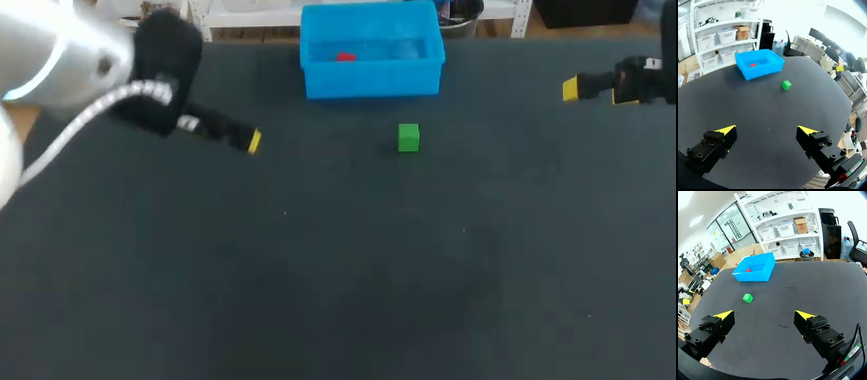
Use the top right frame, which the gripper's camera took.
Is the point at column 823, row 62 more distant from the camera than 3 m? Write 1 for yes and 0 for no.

0

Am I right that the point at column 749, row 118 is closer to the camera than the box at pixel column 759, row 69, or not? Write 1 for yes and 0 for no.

1

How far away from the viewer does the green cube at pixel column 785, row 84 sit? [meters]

0.379

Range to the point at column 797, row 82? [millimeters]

457

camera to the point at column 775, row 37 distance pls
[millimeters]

1864

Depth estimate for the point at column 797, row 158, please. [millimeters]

214

